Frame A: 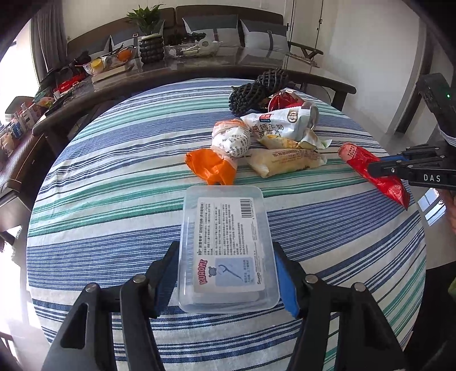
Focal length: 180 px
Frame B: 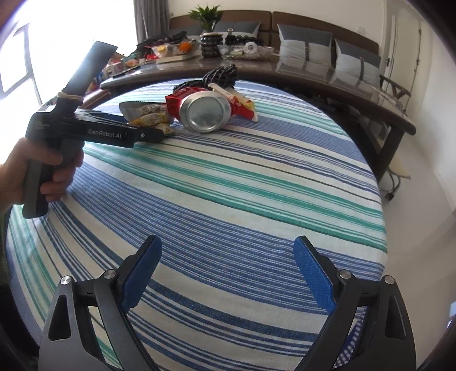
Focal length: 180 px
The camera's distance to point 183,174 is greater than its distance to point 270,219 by 3.5 cm.
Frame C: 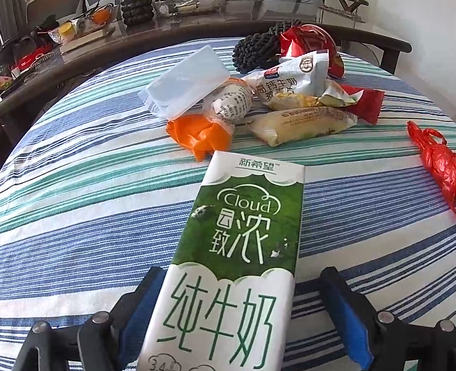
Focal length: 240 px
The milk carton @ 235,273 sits 8.2 cm from the camera.
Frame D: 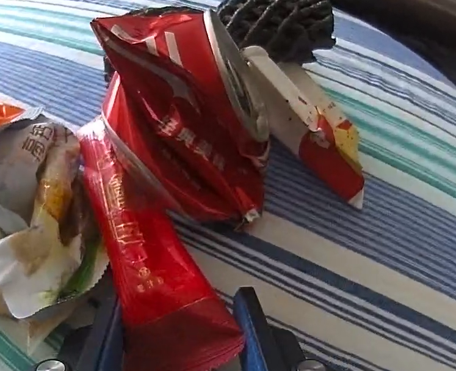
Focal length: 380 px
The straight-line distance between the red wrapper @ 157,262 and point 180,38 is 7.0 cm.
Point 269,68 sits 14.5 cm from the camera.
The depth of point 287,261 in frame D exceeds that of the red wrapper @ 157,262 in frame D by 4.1 cm.
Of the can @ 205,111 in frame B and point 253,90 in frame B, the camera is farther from point 253,90 in frame B.
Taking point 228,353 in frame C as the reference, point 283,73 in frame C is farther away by 12.3 cm.
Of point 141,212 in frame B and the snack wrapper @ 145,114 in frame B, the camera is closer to point 141,212 in frame B.
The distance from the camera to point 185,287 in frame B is 10.5 cm.
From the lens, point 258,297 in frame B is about 10.0 cm away.
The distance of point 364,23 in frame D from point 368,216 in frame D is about 24.0 cm.
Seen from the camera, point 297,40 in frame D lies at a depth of 16.7 cm.
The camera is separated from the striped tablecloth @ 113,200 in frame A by 15.8 cm.
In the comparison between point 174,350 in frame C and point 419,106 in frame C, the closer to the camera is point 174,350 in frame C.
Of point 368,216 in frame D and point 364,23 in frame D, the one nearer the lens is point 368,216 in frame D.
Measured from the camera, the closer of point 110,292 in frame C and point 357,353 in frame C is point 357,353 in frame C.
